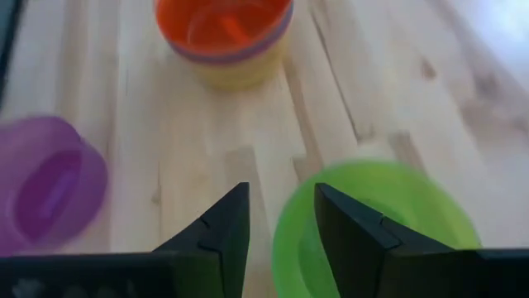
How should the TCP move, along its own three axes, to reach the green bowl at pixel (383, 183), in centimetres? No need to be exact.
right by 8, down by 4, forward by 9
